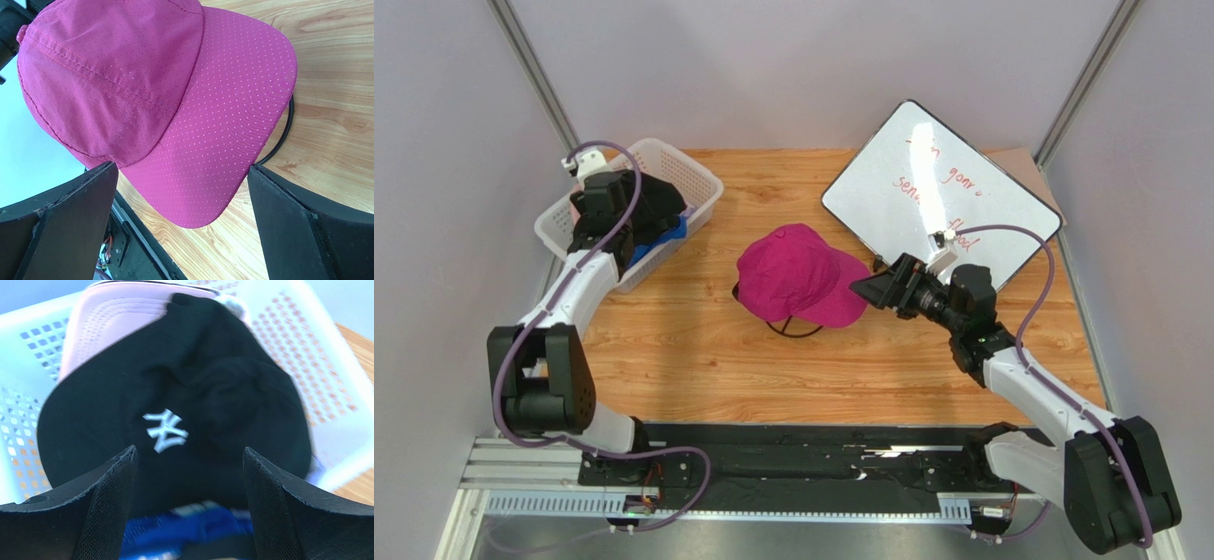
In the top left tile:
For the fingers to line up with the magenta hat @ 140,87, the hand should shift 0.028 metres left.
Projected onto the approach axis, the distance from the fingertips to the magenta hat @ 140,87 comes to 0.057 metres.
